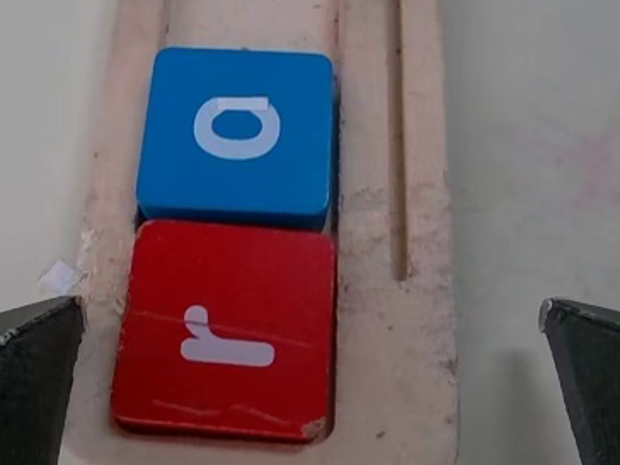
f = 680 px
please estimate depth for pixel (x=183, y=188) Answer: about 10.4 cm
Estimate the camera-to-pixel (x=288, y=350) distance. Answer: about 9.5 cm
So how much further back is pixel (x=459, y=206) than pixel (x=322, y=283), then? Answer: about 2.0 cm
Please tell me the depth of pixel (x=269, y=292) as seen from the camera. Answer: about 9.9 cm
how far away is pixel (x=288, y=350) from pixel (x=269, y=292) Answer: about 0.9 cm
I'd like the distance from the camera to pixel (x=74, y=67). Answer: about 12.6 cm
